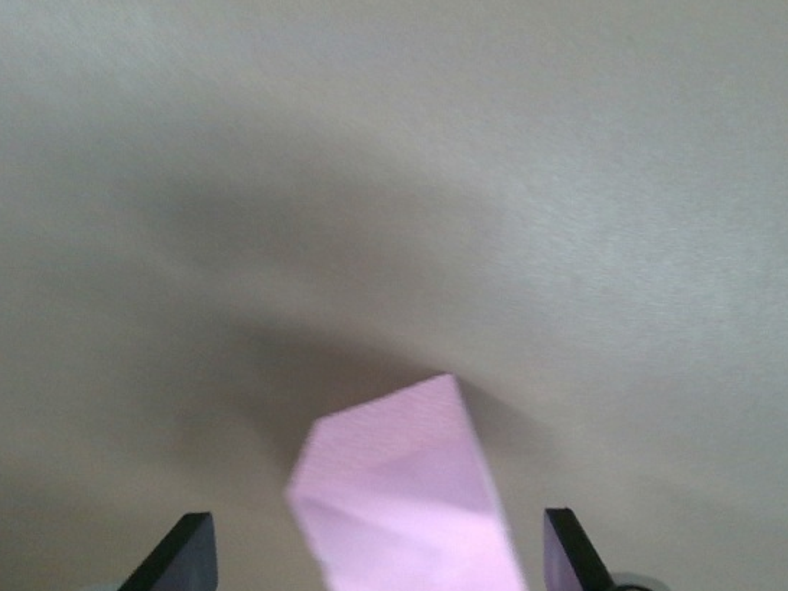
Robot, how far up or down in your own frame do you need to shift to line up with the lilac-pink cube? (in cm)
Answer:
up 0.4 centimeters
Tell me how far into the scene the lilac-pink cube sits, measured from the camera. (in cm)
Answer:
about 17.1 centimeters
